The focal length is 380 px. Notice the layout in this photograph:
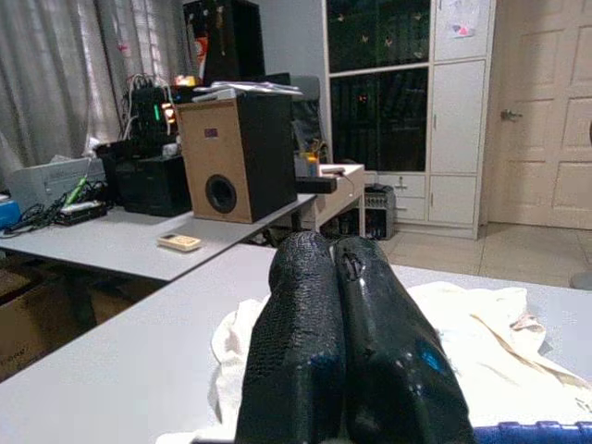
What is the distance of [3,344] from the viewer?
1.078 m

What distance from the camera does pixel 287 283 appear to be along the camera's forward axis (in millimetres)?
71

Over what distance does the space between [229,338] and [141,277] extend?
379 millimetres

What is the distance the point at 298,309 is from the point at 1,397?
60.2 centimetres

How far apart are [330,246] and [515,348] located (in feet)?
1.532

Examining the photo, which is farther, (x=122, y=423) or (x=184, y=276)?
(x=184, y=276)

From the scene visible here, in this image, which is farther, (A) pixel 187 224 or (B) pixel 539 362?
(A) pixel 187 224

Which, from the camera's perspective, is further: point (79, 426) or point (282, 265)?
point (79, 426)

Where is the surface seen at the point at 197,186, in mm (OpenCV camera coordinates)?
(-299, -119, 1098)

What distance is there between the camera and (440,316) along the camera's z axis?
484mm

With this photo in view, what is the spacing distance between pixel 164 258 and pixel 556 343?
758mm

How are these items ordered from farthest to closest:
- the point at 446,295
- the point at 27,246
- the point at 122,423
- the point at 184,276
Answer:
the point at 27,246, the point at 184,276, the point at 446,295, the point at 122,423

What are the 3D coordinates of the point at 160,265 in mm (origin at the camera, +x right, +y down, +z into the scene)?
(-311, 85, 839)

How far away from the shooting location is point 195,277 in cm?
76.9

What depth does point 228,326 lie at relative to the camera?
543 mm

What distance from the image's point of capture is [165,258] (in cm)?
86.9

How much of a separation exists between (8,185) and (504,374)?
1516 millimetres

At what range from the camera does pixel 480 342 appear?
0.448m

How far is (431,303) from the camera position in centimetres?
51.1

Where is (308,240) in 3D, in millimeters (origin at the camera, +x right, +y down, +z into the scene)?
(2, 3, 88)

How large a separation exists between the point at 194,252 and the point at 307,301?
861 mm

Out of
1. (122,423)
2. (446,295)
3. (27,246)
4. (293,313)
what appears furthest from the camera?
(27,246)

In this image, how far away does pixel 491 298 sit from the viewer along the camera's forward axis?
1.765 feet
